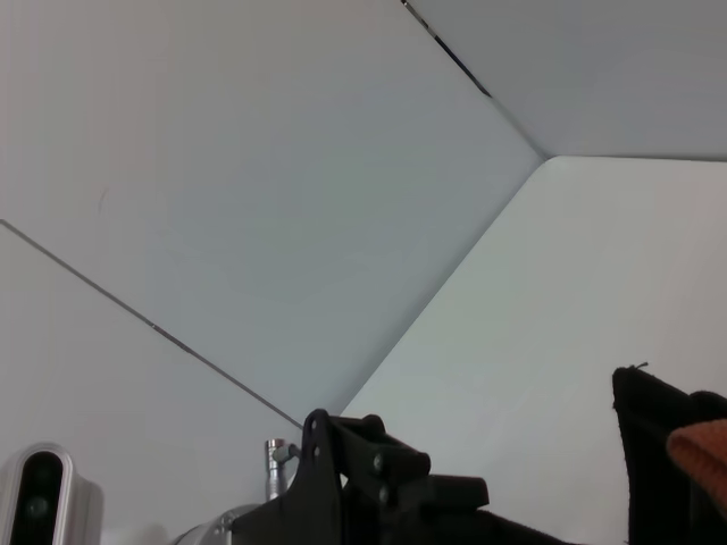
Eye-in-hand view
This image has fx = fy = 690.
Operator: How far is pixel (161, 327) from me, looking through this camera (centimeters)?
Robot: ~66.8 cm
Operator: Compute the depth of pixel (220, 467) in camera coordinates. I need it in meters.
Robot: ~0.719 m
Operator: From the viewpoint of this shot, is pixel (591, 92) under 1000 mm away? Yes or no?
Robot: yes
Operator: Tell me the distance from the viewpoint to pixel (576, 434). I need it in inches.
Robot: ~19.0 in
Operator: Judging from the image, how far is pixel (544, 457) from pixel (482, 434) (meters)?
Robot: ~0.075 m
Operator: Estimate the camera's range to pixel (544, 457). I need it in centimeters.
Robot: ~49.2 cm
